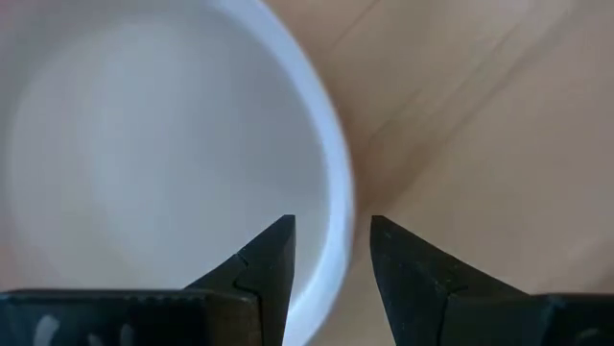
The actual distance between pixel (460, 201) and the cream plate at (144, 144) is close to 0.129 meters.
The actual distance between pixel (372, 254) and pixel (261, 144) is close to 0.057 meters.
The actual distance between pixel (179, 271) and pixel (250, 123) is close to 0.081 meters.
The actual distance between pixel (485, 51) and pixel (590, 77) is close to 0.034 meters.
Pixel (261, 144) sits 0.120 meters from the camera.
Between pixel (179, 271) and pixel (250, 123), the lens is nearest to pixel (250, 123).
